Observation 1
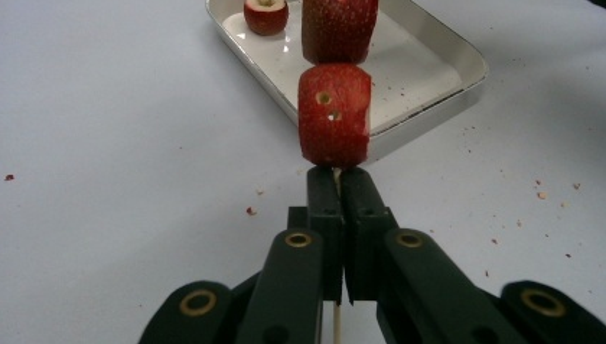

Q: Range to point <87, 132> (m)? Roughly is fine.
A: 0.15 m
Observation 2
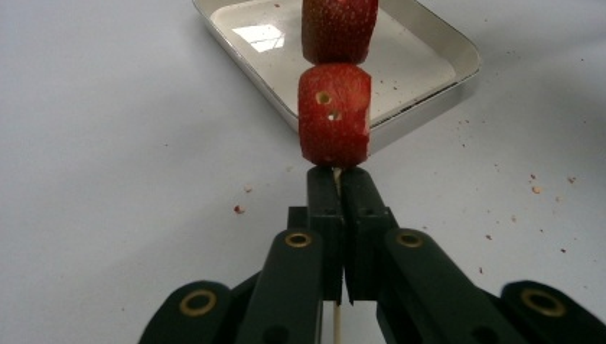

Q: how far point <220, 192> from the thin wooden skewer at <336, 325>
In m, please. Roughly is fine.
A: 0.08 m
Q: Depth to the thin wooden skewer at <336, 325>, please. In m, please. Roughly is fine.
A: 0.10 m
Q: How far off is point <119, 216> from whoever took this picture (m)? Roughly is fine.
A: 0.13 m
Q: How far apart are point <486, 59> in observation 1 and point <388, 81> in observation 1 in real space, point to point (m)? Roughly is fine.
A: 0.10 m
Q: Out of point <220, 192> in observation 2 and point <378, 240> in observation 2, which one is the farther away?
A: point <220, 192> in observation 2
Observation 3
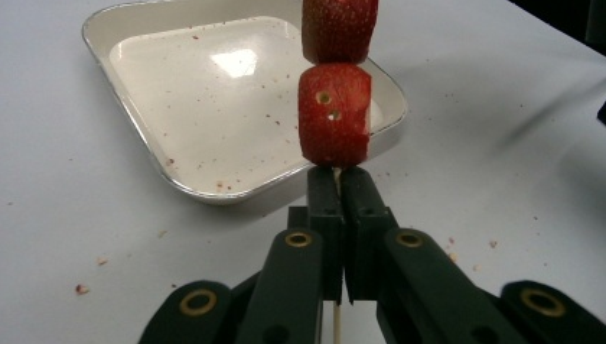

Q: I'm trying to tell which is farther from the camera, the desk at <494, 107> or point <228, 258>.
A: the desk at <494, 107>
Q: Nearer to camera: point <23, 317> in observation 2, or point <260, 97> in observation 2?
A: point <23, 317> in observation 2
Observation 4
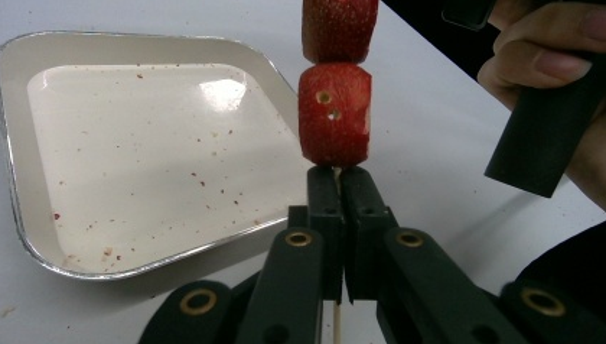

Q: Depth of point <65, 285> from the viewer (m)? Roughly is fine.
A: 0.12 m
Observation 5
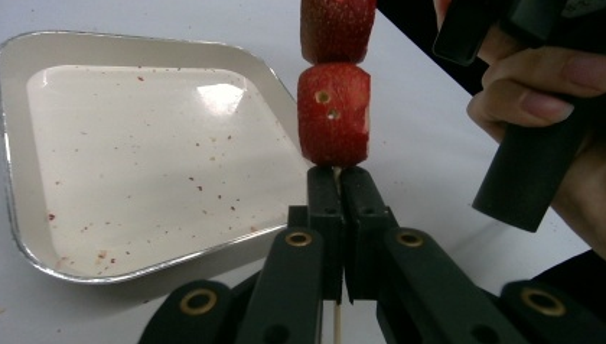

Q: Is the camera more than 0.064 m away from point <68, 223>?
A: yes
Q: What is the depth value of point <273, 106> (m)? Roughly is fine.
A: 0.23 m
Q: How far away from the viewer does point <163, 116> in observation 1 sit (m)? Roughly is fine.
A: 0.16 m
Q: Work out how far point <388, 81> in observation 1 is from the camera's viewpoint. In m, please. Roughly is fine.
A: 0.20 m
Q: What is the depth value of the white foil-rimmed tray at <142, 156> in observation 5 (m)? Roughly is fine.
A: 0.16 m
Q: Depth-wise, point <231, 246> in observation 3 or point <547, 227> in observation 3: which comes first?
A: point <231, 246> in observation 3
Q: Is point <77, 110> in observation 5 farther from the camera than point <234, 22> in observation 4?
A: no
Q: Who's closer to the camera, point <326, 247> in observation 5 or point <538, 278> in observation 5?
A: point <326, 247> in observation 5
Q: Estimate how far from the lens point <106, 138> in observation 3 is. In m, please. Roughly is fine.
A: 0.15 m
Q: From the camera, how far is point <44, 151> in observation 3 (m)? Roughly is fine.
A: 0.14 m
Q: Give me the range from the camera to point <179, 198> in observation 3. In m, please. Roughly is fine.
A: 0.14 m
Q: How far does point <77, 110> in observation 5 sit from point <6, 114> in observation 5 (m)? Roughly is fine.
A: 0.03 m
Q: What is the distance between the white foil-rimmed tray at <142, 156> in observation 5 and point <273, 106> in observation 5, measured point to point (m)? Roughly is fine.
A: 0.10 m
